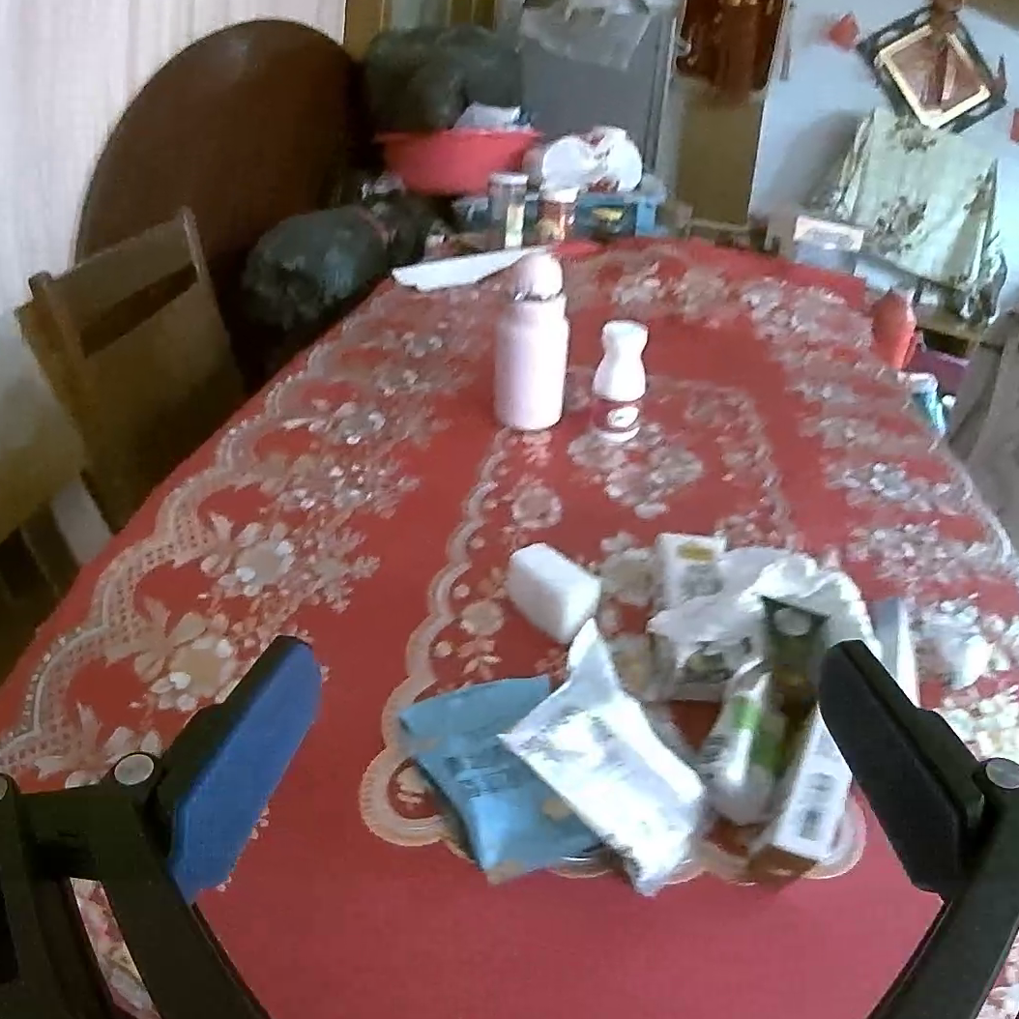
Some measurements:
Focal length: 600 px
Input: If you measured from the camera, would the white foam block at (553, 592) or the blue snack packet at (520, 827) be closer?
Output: the blue snack packet
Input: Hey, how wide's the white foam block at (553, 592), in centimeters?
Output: 6.3 centimeters
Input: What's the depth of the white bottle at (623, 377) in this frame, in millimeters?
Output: 542 millimeters
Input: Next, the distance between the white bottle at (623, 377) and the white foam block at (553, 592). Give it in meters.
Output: 0.254 meters
